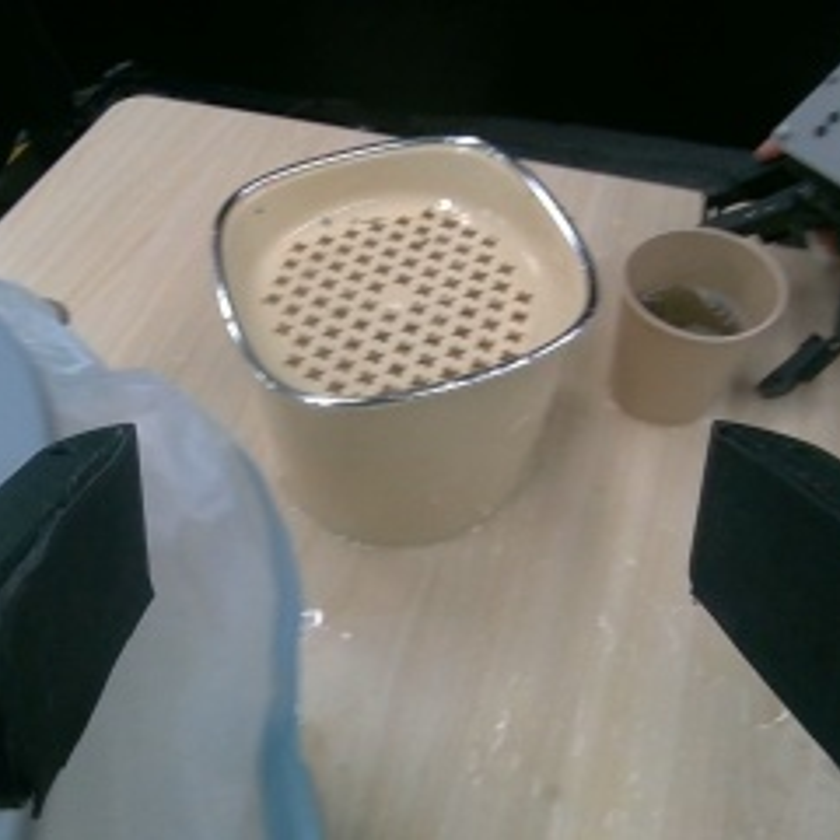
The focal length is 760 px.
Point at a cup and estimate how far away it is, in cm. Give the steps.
Position in the image: (705, 288)
Opposite edges: (688, 422), (710, 228)
Apparent size = √((710 - 688)² + (422 - 228)²) = 195 px
Real size ≈ 9.7 cm
Depth = focal length · real size / apparent size = 760 · 9.7 / 195 = 37.8 cm
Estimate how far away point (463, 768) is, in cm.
31.2
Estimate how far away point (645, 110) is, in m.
1.33
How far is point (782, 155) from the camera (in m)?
0.39
